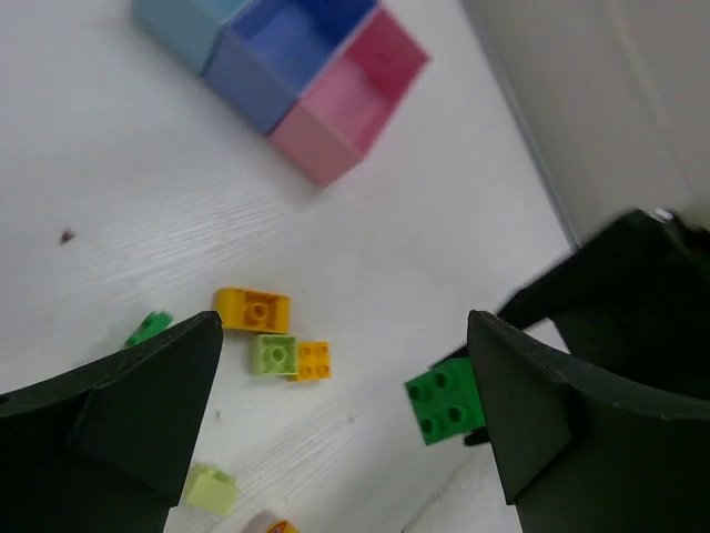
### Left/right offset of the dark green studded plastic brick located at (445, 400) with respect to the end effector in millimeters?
46 right

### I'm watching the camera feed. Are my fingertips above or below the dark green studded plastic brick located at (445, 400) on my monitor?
above

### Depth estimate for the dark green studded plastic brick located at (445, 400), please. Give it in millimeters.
201

